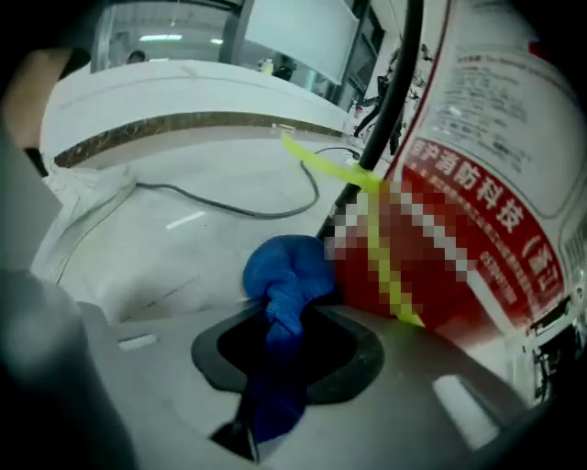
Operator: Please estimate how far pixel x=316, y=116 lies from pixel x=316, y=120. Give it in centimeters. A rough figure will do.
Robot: 5 centimeters
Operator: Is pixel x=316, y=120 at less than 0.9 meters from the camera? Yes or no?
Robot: no
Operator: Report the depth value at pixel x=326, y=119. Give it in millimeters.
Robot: 1218 millimeters
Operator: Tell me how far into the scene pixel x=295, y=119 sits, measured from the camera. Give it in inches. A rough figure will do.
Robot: 39 inches
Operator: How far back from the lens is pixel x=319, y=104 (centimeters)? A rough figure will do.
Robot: 104 centimeters
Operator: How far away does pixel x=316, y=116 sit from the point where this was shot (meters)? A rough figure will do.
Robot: 1.11 meters
